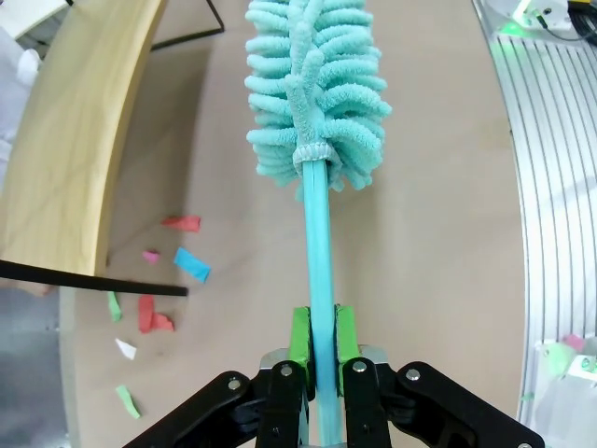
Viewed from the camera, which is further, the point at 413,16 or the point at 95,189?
the point at 413,16

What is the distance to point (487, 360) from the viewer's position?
0.314 meters

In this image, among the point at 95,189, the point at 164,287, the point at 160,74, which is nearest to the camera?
the point at 95,189

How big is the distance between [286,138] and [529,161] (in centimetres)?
53.1

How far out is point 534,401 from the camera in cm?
39.9

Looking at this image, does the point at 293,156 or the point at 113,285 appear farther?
the point at 113,285

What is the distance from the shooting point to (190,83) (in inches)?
17.88

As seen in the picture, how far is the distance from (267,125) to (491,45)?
64.9 centimetres

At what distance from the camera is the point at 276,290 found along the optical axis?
371 mm

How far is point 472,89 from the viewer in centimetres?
37.8

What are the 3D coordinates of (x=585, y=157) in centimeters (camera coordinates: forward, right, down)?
(45.9, 51.9, -13.4)

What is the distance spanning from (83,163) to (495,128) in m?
0.456

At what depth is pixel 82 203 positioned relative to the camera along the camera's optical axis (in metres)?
0.251

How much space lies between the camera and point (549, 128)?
1.587ft

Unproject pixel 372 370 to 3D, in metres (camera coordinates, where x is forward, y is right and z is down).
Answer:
(0.101, 0.022, 0.045)

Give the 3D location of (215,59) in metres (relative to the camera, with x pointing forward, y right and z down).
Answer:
(0.456, -0.132, -0.257)

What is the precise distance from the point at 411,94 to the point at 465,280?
23.4cm

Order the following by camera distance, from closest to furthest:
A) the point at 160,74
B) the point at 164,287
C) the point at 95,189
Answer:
1. the point at 95,189
2. the point at 164,287
3. the point at 160,74

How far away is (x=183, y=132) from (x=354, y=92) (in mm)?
374

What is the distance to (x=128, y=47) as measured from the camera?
0.282 metres

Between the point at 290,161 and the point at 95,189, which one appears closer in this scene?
the point at 290,161

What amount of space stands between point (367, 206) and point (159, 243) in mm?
263

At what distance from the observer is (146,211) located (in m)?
0.422
